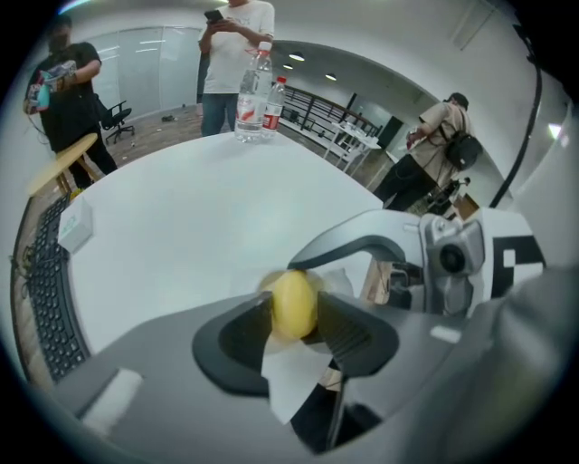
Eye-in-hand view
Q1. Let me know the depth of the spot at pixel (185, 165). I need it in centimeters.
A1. about 27.1 centimeters

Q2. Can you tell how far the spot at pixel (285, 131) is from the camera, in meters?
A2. about 2.771 meters

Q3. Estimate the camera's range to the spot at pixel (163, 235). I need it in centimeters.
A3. about 17.2 centimeters

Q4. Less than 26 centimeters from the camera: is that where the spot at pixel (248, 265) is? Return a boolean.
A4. true

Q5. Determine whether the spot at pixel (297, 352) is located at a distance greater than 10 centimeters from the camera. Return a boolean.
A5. true

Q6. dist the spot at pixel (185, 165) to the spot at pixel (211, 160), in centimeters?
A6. about 6.7 centimeters

